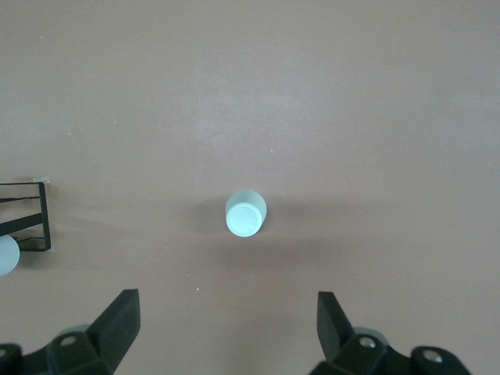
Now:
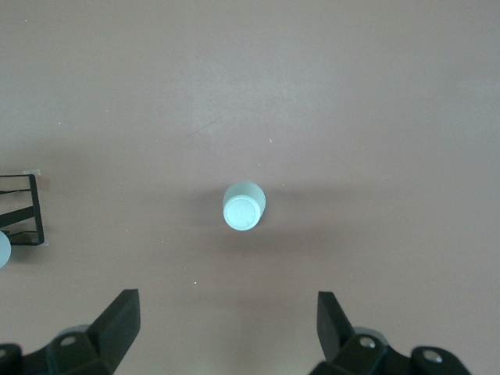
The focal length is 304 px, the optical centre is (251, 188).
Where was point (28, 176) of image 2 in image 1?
[38, 184]
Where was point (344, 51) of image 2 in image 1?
[342, 67]
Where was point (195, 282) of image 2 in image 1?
[197, 288]
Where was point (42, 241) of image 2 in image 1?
[49, 247]
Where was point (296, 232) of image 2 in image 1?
[296, 239]
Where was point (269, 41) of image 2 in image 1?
[271, 57]
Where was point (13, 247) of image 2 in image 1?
[21, 252]
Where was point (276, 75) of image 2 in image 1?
[277, 89]
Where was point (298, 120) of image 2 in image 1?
[298, 132]
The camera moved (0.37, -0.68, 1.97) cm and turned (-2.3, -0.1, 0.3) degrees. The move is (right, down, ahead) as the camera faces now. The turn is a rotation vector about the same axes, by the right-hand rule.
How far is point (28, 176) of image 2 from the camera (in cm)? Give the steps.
Match in image 1: (38, 184)
Lens distortion: small
Corrected for the turn = (38, 184) rotated by (2.3, 0.1, -0.3) degrees = (38, 173)
Shift in x = 38 − 28 = 10 px
Pixels from centre = 38 − 251 = -213 px
Depth = (focal length × move right − pixels from centre × move ahead) ÷ shift = (304 × 0.37 − (-213) × 1.97) ÷ 10 = (112.48 − (-419.61)) ÷ 10 = 532.09 ÷ 10 = 53.2 cm
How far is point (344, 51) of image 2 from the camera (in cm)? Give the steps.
Match in image 1: (342, 67)
Lens distortion: small
Corrected for the turn = (342, 67) rotated by (2.3, 0.1, -0.3) degrees = (343, 52)
Shift in x = 343 − 344 = -1 px, too small to triangulate
Estimated depth ≈ 49.5 cm
